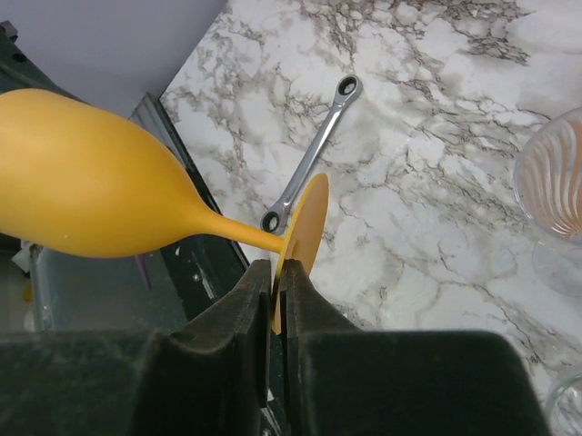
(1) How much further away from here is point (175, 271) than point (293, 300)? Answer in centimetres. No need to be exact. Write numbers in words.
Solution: forty-eight centimetres
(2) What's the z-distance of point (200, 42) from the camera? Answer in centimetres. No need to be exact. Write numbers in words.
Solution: seventy-one centimetres
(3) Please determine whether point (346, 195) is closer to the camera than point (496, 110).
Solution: no
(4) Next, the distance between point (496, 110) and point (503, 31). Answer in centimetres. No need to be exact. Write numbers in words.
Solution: nine centimetres
